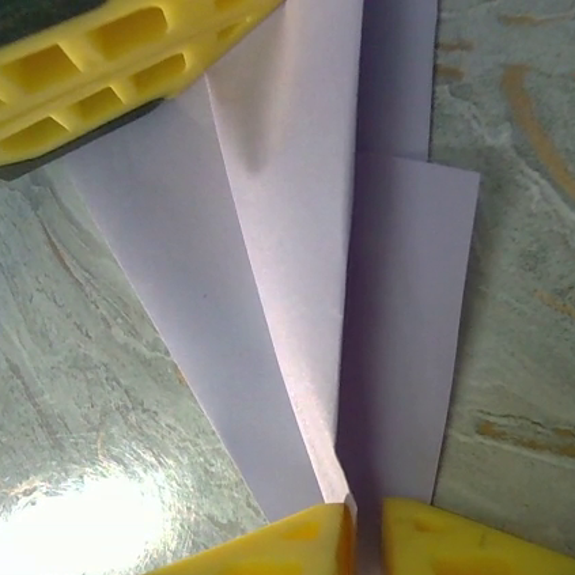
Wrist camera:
if the hand moves 3 centimeters straight ahead, does it still fall short of the paper at (396,78)
True or false?
Answer: False
Find the left/right offset of the paper at (396,78) relative to the tips of the gripper.
Answer: 0.4 centimeters to the right
by how far is the paper at (396,78) above or below the gripper axis in the wrist cam image
Answer: 7.2 centimeters up
